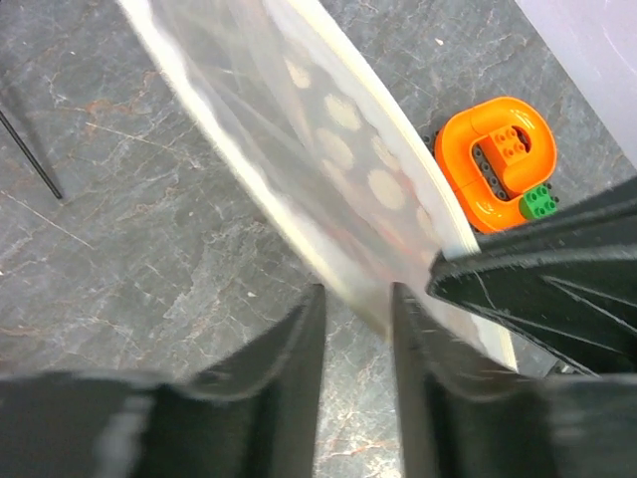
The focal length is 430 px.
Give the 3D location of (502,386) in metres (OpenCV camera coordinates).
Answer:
(0.028, 0.023, 0.063)

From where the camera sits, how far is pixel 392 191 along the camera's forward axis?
130 millimetres

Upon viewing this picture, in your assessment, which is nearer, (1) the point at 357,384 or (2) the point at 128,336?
(2) the point at 128,336

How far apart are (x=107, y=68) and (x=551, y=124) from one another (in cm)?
44.5

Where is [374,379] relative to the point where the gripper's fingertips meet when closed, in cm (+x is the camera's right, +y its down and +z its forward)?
(3.1, 9.3, 18.9)

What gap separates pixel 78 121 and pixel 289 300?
0.654 feet

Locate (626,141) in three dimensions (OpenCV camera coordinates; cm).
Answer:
(39.8, -12.6, 51.4)

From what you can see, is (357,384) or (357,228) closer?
(357,228)

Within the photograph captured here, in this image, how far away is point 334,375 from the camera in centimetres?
33.0

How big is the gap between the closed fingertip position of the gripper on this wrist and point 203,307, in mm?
196

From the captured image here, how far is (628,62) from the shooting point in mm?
472

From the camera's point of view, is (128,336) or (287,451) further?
(128,336)

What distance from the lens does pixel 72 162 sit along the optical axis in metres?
0.319

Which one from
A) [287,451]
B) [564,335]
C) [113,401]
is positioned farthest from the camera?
[564,335]

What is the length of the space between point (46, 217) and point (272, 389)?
0.980ft

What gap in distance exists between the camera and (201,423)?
0.043 meters

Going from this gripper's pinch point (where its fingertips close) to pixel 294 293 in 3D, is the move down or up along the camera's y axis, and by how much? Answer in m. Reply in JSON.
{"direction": "down", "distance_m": 0.023}

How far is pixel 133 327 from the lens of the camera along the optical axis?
0.303 m

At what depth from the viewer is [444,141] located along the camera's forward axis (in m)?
0.383

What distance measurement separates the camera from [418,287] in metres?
0.151

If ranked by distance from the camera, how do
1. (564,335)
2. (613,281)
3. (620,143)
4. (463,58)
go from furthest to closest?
(620,143)
(463,58)
(564,335)
(613,281)

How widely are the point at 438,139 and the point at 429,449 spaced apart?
1.198 feet

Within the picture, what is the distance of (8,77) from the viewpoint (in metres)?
0.322

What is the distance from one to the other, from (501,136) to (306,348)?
375 millimetres

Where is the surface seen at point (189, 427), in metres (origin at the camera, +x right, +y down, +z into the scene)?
(-0.012, 0.017, 0.041)

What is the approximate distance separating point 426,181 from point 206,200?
0.245m

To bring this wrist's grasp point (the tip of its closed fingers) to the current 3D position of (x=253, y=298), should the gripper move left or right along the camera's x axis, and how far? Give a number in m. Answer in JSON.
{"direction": "left", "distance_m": 0.062}
